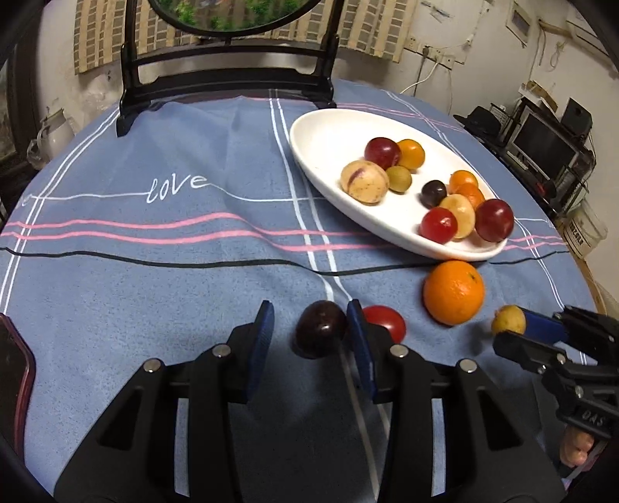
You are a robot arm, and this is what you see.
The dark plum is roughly 2.3 centimetres across.
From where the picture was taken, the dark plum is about 11.0 centimetres away.
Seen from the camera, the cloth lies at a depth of 12.1 centimetres.
